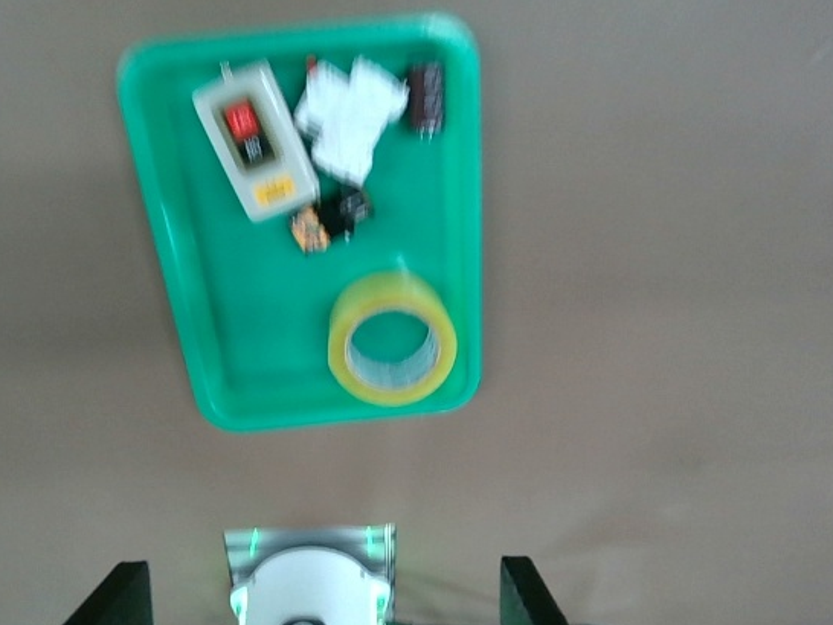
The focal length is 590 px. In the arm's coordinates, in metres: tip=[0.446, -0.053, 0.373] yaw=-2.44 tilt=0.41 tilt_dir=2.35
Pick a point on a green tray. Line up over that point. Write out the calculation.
Green tray: pixel (250, 301)
Spot straight below the gripper: (336, 218)
Error right in the picture ≈ -0.080 m
Error up in the picture ≈ -0.081 m
Picture right, in the arm's axes = (cos(yaw), sin(yaw)) = (cos(-2.44), sin(-2.44)) = (-0.764, -0.645)
Picture up, in the arm's axes = (-sin(yaw), cos(yaw)) = (0.645, -0.764)
Move = error right × picture right + error up × picture up = -0.080 × (-0.764, -0.645) + (-0.081) × (0.645, -0.764) = (0.009, 0.113) m
Target = tip + move = (0.446, -0.053) + (0.009, 0.113) = (0.455, 0.060) m
Length of the move = √(0.009² + 0.113²) = 0.113 m
Lined up to begin with (within 0.02 m)? 0.113 ≥ 0.02, so no
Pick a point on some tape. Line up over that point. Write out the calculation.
Tape: pixel (403, 381)
Spot straight below the gripper: (336, 218)
Error right in the picture ≈ 0.055 m
Error up in the picture ≈ -0.153 m
Picture right, in the arm's axes = (cos(yaw), sin(yaw)) = (cos(-2.44), sin(-2.44)) = (-0.764, -0.645)
Picture up, in the arm's axes = (-sin(yaw), cos(yaw)) = (0.645, -0.764)
Move = error right × picture right + error up × picture up = 0.055 × (-0.764, -0.645) + (-0.153) × (0.645, -0.764) = (-0.141, 0.081) m
Target = tip + move = (0.446, -0.053) + (-0.141, 0.081) = (0.305, 0.028) m
Length of the move = √((-0.141)² + 0.081²) = 0.163 m
Lined up to begin with (within 0.02 m)? 0.163 ≥ 0.02, so no
